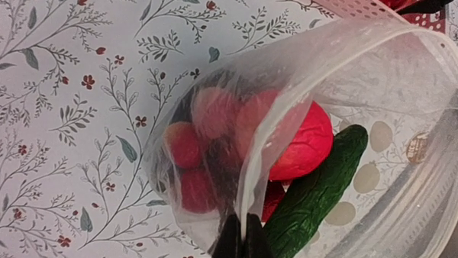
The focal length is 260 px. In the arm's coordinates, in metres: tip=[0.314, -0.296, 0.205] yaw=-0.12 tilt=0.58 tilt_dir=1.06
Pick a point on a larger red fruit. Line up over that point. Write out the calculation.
Larger red fruit: pixel (309, 149)
Where the gripper would land: (200, 153)
Gap right in the picture ~ 0.057 m
Gap up in the picture ~ 0.022 m
Picture right, in the arm's axes = (cos(yaw), sin(yaw)) = (cos(-0.12), sin(-0.12)) = (0.993, -0.120)
Picture up, in the arm's axes = (-sin(yaw), cos(yaw)) = (0.120, 0.993)
Move = gap right * picture right + gap up * picture up = 0.057 * (0.993, -0.120) + 0.022 * (0.120, 0.993) = (0.059, 0.015) m
Goal = tip + move = (0.314, -0.296) + (0.059, 0.015) = (0.373, -0.281) m
Distance to move = sqrt(0.059**2 + 0.015**2) = 0.061 m
Lined up before the move (within 0.02 m)? 0.061 >= 0.02, so no
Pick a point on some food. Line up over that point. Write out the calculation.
Food: pixel (313, 195)
Where the gripper would land: (200, 153)
Gap right in the picture ~ 0.062 m
Gap up in the picture ~ -0.010 m
Picture right, in the arm's axes = (cos(yaw), sin(yaw)) = (cos(-0.12), sin(-0.12)) = (0.993, -0.120)
Picture up, in the arm's axes = (-sin(yaw), cos(yaw)) = (0.120, 0.993)
Move = gap right * picture right + gap up * picture up = 0.062 * (0.993, -0.120) + (-0.010) * (0.120, 0.993) = (0.060, -0.017) m
Goal = tip + move = (0.314, -0.296) + (0.060, -0.017) = (0.374, -0.313) m
Distance to move = sqrt(0.060**2 + (-0.017)**2) = 0.062 m
Lined up before the move (within 0.02 m)? 0.062 >= 0.02, so no
